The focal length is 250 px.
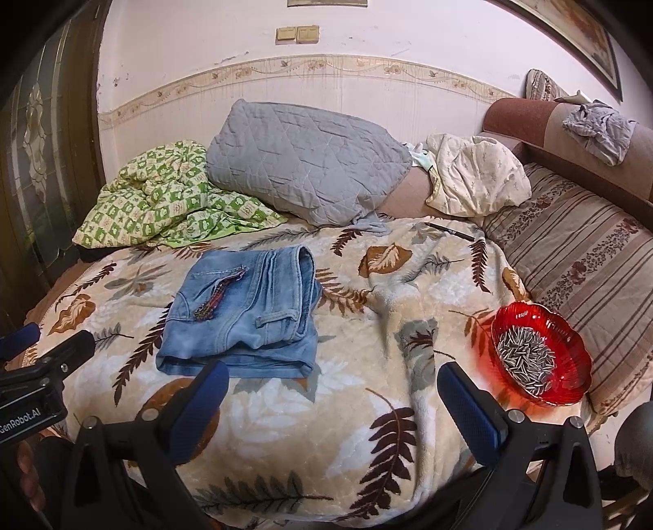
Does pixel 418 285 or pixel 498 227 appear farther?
pixel 498 227

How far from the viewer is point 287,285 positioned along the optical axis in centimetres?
33.2

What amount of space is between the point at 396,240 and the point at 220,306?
44.3 cm

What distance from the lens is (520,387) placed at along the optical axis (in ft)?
0.798

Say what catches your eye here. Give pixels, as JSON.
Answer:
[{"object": "brown headboard", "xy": [526, 122]}]

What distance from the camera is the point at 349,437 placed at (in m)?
0.236

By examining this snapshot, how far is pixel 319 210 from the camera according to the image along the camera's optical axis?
60.3cm

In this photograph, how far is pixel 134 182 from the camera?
609 millimetres

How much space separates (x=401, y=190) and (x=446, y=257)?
29.7cm

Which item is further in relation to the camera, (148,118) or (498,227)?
(148,118)

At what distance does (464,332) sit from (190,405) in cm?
39.0

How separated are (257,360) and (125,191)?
74.6 centimetres

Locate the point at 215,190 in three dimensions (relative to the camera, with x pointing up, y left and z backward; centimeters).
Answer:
(29.5, 35.3, -67.1)

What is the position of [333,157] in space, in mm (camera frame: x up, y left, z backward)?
(344, -7, -605)

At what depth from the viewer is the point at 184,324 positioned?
28.2 centimetres

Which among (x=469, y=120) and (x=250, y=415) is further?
(x=469, y=120)

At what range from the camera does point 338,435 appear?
0.237 meters

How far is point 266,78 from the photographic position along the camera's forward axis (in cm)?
72.2
